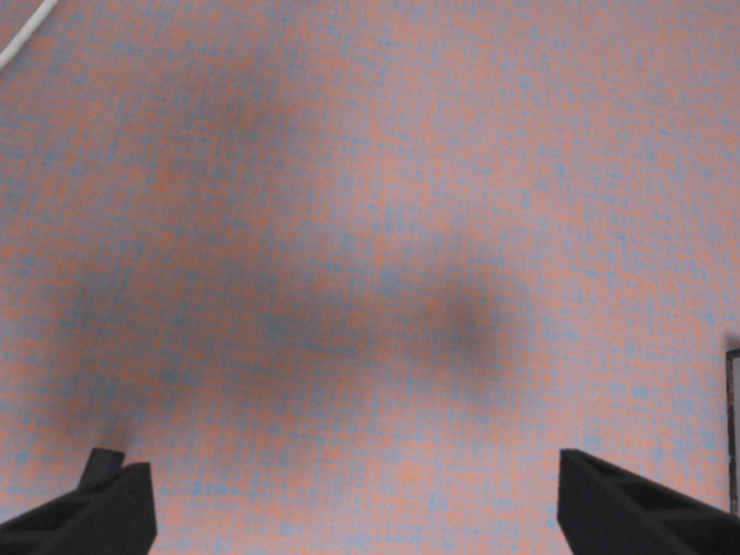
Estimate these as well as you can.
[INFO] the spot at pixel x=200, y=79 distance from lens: 19.1 cm
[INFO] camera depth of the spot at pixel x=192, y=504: 13.8 cm
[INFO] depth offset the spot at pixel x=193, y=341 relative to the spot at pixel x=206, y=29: -4.6 cm
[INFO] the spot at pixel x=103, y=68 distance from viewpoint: 18.3 cm
